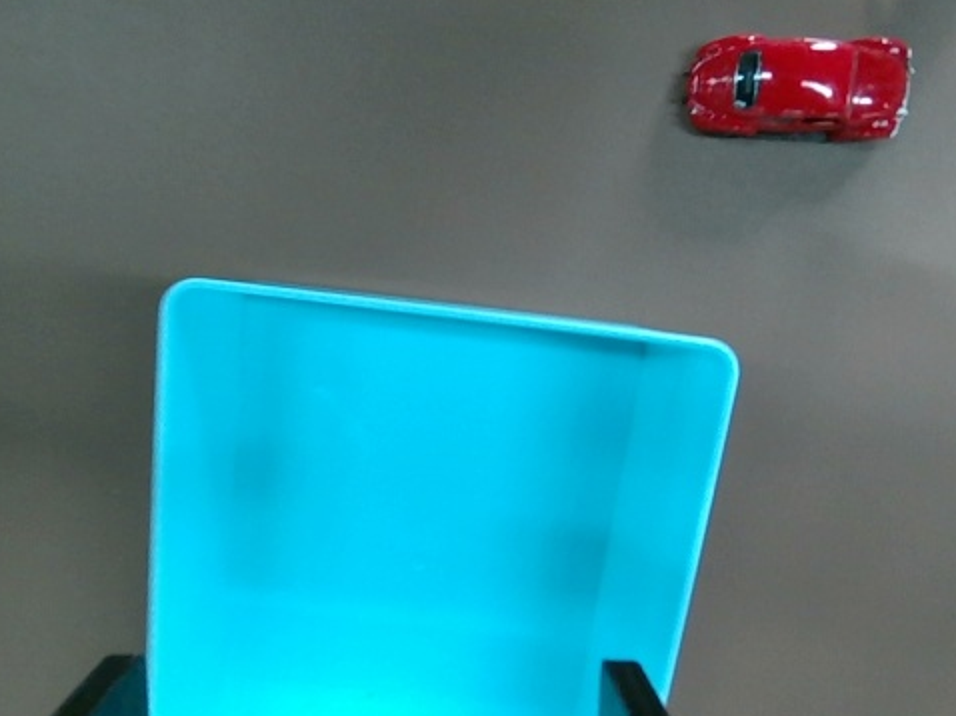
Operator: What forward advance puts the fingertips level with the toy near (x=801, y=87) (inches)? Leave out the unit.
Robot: 8
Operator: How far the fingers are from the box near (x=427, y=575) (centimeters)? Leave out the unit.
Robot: 29
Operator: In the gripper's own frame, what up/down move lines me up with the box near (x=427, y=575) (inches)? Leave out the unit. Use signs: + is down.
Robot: 3
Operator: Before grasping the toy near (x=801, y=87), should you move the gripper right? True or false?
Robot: true
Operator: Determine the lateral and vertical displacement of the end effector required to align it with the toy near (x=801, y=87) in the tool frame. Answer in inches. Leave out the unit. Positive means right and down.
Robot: [7, -7]
